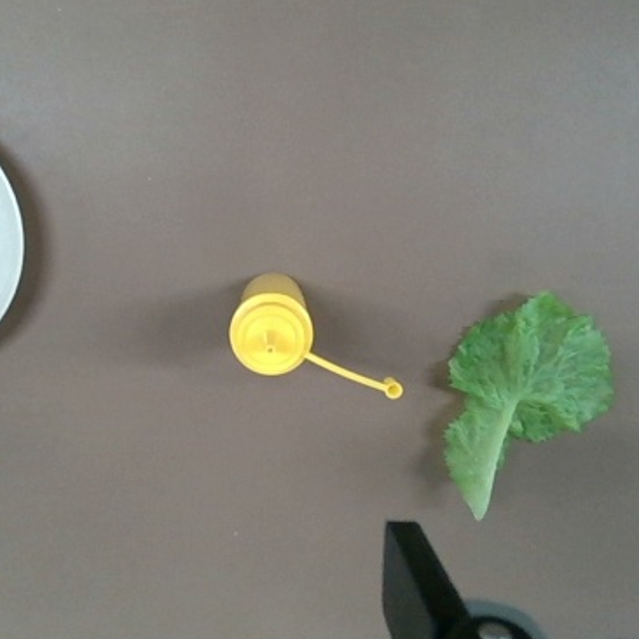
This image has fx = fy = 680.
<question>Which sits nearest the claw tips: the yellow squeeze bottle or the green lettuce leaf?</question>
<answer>the yellow squeeze bottle</answer>
